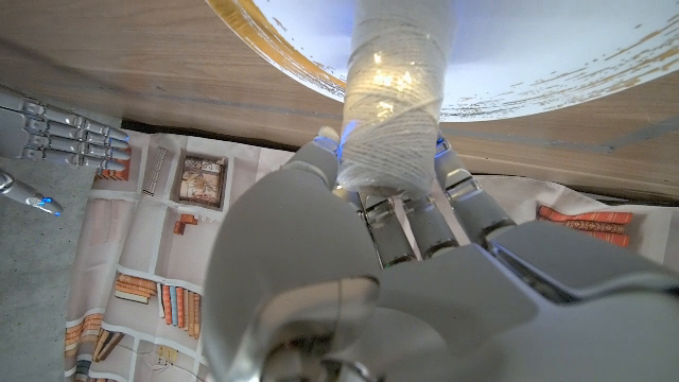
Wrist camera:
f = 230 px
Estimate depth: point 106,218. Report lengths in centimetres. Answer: 71.7 centimetres
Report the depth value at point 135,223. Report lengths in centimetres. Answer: 70.0 centimetres
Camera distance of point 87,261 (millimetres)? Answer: 708 millimetres
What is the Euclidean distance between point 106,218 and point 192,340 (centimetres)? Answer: 43.8 centimetres
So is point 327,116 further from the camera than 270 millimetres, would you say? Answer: Yes
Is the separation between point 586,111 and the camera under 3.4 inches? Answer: No
